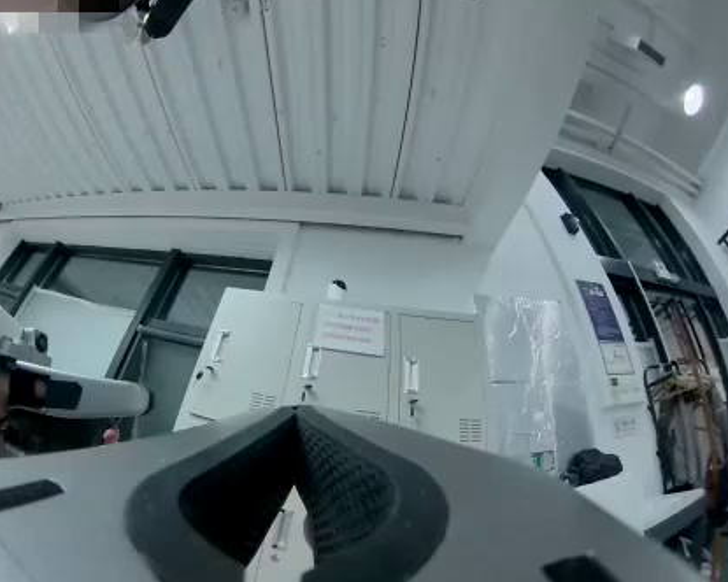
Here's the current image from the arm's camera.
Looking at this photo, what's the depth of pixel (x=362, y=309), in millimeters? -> That's 878 millimeters.
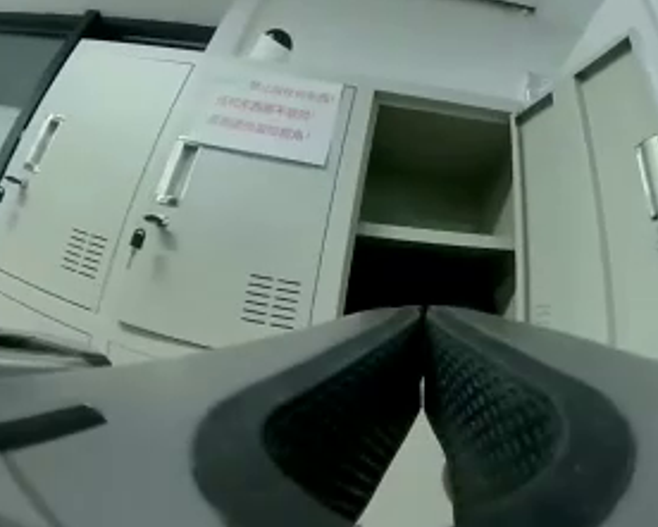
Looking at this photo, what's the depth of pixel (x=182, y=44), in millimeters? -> That's 1546 millimeters.
